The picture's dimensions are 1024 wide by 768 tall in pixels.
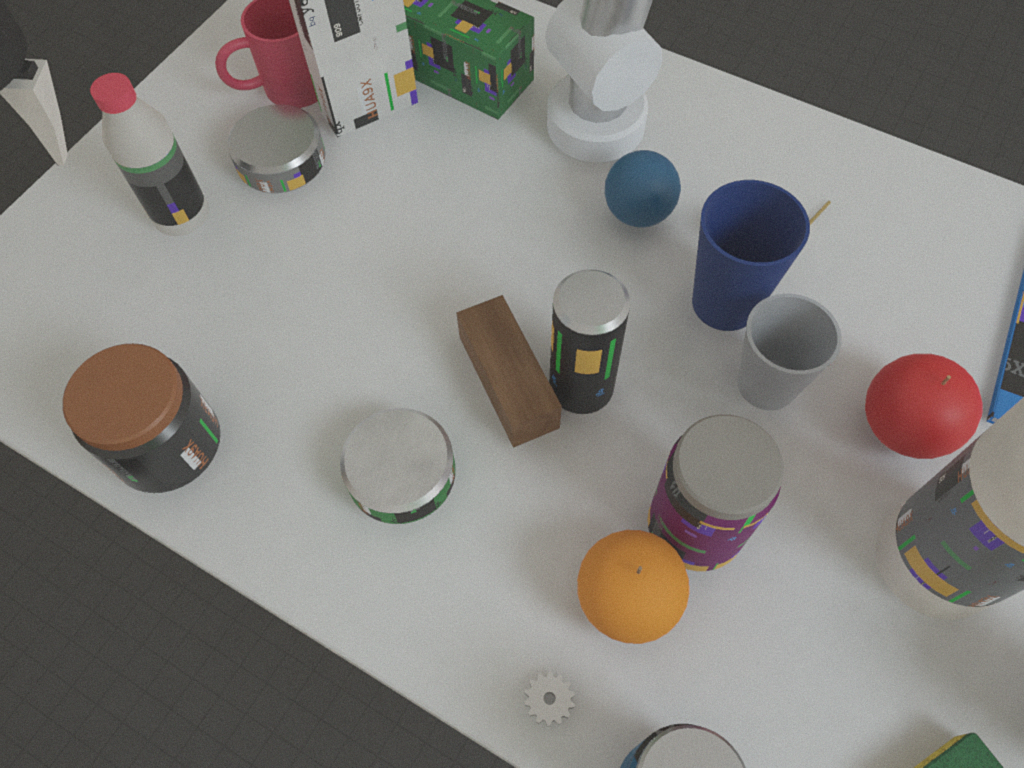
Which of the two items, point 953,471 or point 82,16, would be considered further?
point 82,16

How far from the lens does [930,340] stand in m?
0.726

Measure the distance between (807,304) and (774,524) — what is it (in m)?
0.168

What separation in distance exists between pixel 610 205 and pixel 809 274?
18.5 centimetres

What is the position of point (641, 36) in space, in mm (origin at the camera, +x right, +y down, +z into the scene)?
(107, -287, 716)

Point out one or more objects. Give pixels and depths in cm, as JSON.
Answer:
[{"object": "box", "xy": [472, 50], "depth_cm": 78.9}, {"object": "mug", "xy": [271, 55], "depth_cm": 80.2}]

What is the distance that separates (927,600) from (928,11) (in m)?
1.743

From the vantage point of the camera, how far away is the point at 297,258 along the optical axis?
30.54 inches

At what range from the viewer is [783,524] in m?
0.655

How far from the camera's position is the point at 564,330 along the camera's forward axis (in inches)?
23.39

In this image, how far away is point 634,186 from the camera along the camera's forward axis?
73.2cm

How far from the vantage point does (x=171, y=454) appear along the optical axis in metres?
0.629

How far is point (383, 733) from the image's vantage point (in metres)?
1.240

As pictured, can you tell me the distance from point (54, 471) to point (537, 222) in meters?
0.454

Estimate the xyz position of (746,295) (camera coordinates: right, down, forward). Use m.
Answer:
(0.182, -0.069, 0.672)

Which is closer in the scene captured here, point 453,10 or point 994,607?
point 994,607

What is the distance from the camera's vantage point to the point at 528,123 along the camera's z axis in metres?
0.846
